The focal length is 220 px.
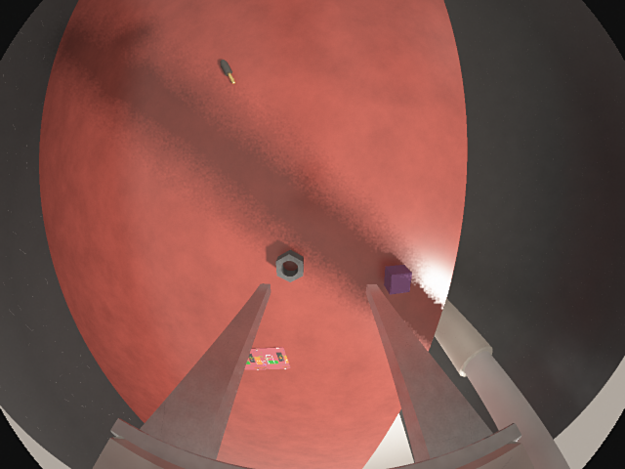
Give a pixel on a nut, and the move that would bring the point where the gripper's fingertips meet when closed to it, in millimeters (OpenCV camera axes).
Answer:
[287, 273], offset (-34, 17, 147)

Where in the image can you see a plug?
(227, 69)

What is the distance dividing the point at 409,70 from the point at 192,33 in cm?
30.4

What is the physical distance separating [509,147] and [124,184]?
0.789m

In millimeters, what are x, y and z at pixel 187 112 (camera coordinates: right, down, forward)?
(-160, -156, 225)

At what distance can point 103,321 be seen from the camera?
12.69 inches

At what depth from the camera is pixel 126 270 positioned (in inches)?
11.18

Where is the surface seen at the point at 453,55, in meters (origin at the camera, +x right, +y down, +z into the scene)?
(0.202, -0.257, 0.198)

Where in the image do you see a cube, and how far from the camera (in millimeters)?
(397, 278), 254 millimeters

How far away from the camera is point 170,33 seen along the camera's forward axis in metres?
0.185

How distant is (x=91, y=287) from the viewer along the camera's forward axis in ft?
0.978

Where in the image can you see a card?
(268, 359)

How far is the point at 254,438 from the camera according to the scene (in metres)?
0.425

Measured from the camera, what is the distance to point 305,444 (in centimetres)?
43.0

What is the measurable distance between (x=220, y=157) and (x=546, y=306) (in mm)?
641

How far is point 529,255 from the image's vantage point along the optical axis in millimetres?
324

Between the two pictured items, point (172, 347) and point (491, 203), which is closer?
point (172, 347)

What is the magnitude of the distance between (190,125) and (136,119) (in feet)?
0.352

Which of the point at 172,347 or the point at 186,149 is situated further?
the point at 172,347

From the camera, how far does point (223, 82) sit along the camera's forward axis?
216 mm

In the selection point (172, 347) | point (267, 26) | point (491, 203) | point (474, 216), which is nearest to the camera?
point (267, 26)
